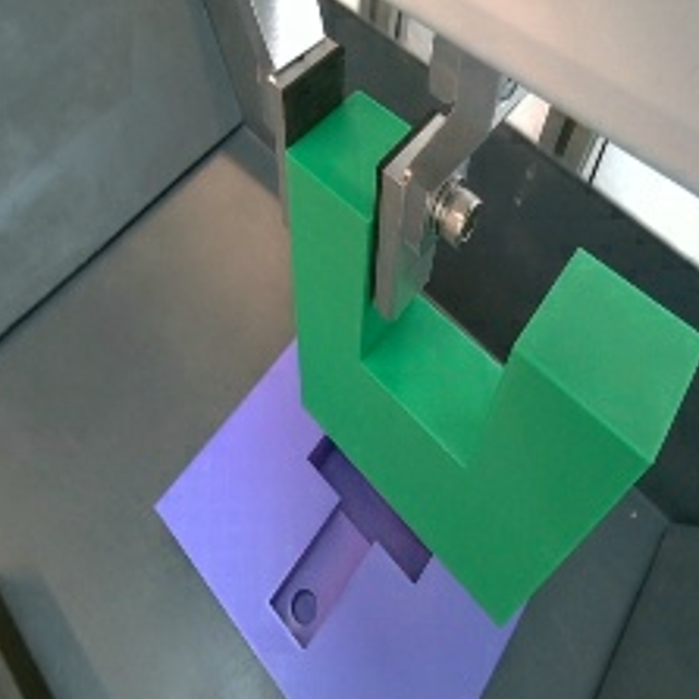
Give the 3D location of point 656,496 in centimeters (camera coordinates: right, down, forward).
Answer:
(26.0, 9.4, 42.4)

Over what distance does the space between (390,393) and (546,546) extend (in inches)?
2.12

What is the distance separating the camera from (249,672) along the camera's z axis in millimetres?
363

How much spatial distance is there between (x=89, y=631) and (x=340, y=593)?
7.73 inches

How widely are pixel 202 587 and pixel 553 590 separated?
0.281 metres

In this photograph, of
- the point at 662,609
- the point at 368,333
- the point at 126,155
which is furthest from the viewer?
the point at 126,155

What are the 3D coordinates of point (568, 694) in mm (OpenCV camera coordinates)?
(163, 193, 371)

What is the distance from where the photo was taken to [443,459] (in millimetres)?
148

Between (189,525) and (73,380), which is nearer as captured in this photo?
(189,525)

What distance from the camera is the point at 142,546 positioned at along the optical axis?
1.289 ft

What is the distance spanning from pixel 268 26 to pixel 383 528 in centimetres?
32.8

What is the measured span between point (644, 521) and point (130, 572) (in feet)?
1.407

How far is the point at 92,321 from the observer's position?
1.544 feet

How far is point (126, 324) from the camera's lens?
0.472 meters

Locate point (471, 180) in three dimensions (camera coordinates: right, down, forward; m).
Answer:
(0.106, -0.110, 0.428)

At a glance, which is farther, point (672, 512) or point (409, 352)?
point (672, 512)

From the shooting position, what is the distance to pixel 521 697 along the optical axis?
0.368 metres

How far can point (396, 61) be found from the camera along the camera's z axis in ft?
1.403

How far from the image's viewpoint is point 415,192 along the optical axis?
10.9cm

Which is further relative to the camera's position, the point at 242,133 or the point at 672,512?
the point at 242,133

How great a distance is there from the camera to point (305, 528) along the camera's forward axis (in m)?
0.354

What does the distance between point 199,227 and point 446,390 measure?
0.430 metres

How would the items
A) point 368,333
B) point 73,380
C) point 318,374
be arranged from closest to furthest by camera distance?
point 368,333 → point 318,374 → point 73,380
